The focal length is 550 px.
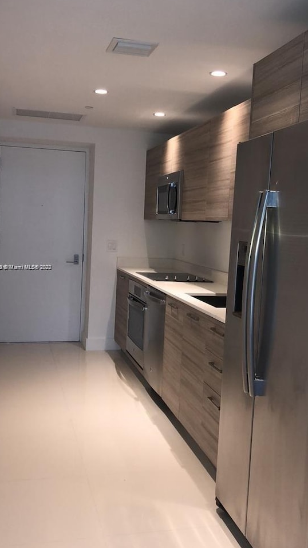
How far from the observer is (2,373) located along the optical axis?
4.67 m

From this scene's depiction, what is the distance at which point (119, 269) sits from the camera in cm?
555

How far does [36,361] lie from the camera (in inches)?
201

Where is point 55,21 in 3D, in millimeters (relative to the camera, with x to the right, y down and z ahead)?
(-471, -1204, 2610)

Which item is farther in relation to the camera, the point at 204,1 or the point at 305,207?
the point at 204,1

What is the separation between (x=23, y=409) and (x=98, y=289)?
2.00 meters

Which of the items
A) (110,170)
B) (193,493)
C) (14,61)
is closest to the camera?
(193,493)

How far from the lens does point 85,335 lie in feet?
18.9

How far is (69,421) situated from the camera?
3.70m

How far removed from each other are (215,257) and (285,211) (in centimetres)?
282

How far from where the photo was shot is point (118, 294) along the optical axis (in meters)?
5.58

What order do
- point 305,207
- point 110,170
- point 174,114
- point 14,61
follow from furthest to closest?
1. point 110,170
2. point 174,114
3. point 14,61
4. point 305,207

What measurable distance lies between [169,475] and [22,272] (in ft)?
10.9

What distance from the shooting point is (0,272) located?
566 centimetres

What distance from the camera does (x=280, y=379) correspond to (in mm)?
1981

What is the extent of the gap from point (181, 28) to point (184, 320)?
169cm

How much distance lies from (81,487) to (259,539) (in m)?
1.03

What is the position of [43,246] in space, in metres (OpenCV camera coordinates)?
(-1.17, -0.29, 5.80)

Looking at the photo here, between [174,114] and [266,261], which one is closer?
[266,261]

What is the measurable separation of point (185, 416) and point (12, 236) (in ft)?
10.2

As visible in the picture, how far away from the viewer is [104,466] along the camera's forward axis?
10.0ft

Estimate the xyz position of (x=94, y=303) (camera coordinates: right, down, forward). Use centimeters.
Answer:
(-62, 30, 567)

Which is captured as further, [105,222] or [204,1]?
[105,222]
